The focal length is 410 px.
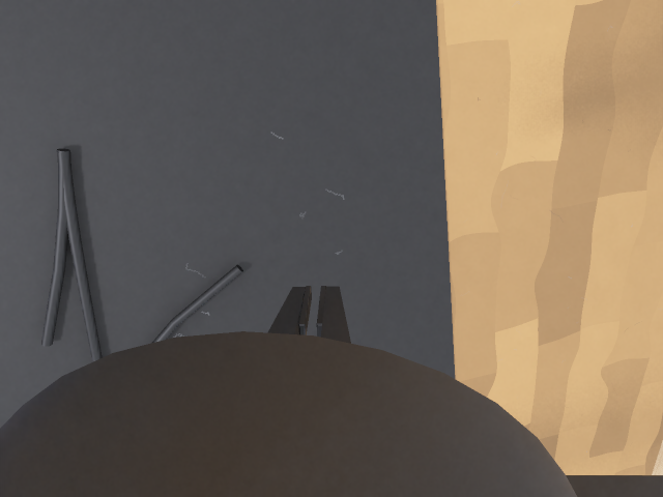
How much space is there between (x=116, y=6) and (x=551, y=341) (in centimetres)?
32.3

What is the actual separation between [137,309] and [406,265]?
0.15 metres

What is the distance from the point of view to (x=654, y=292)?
0.29 metres

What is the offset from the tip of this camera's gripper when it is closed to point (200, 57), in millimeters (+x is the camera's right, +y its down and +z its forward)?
(-52, -95, 56)

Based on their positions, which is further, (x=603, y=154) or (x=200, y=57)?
(x=603, y=154)

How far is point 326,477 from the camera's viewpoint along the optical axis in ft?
0.08

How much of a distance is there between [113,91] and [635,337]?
0.38m

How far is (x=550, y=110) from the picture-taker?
0.22 metres

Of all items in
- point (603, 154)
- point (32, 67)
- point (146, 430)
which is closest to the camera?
point (146, 430)

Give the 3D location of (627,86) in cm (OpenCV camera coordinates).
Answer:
(16.1, -8.8, 22.2)

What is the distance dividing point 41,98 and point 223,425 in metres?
0.20

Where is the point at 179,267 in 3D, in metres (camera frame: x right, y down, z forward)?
(-0.080, 0.010, 0.215)

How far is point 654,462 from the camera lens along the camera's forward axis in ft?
1.29

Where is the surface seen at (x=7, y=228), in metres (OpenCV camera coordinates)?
(-0.151, -0.009, 0.191)

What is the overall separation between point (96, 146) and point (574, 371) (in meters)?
0.35

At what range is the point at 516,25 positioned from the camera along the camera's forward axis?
19.7 cm

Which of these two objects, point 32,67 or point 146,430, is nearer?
point 146,430

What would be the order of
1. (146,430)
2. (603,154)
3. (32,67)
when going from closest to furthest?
(146,430)
(32,67)
(603,154)

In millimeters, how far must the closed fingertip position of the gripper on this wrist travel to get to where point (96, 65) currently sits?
139

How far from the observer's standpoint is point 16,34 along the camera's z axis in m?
0.16

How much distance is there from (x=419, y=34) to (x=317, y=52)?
0.05 metres

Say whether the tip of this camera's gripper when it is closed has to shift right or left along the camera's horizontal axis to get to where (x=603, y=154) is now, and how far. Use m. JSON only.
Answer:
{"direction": "right", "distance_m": 0.163}

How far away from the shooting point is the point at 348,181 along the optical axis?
21.3cm

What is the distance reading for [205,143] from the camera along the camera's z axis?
192mm

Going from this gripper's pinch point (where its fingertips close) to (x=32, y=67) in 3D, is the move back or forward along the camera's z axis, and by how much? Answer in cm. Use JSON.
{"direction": "forward", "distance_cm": 4.6}

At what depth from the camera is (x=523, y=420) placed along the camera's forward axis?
0.33 metres

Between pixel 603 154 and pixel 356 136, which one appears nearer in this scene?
pixel 356 136
